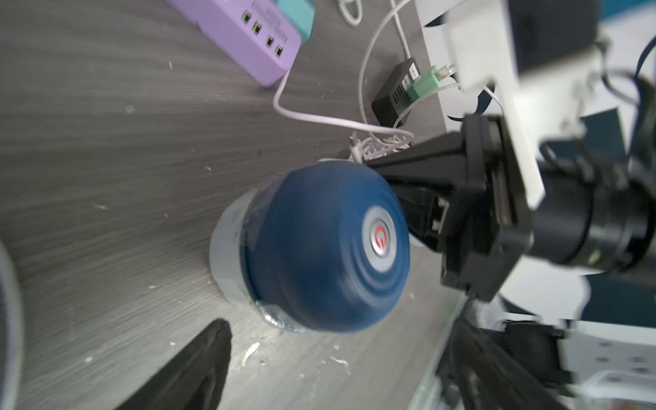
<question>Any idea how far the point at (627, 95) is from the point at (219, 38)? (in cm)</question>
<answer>That's roughly 70.8 cm.</answer>
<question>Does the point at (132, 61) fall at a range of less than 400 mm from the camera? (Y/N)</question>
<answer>Y.</answer>
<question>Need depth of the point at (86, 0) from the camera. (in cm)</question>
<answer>14.3 cm, roughly.</answer>
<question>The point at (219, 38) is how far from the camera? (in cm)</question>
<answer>It's 18.9 cm away.</answer>
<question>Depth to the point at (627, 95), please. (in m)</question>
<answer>0.450 m.</answer>
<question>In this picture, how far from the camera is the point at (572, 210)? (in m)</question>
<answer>It's 0.123 m away.</answer>
